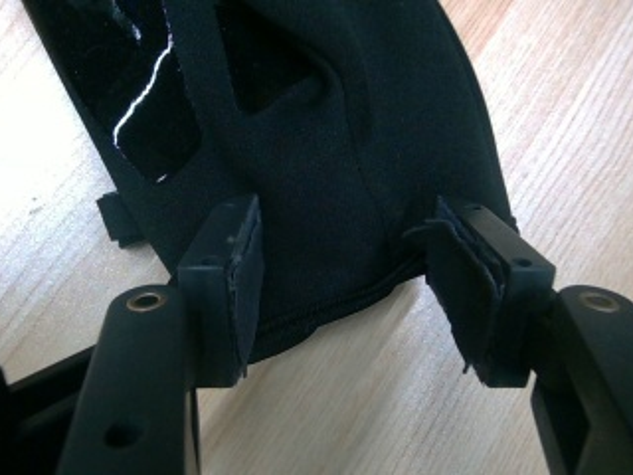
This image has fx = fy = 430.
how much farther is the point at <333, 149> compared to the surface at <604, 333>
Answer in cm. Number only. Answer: 3.7
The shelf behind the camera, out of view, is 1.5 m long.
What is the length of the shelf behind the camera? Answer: 1.5 m
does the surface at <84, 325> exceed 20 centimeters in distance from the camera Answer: nope
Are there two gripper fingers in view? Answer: Yes, two gripper fingers are in view.
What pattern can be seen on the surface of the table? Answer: It has a streaky wood-grain pattern.
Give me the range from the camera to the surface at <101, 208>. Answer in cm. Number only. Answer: 10.5
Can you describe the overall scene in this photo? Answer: A dark fabric item with glossy patches lies on a light surface with a wood-grain look. Two dark gripper fingers with worn-looking pads reach in from the bottom of the photo, one on either side of the fabric's lower edge.
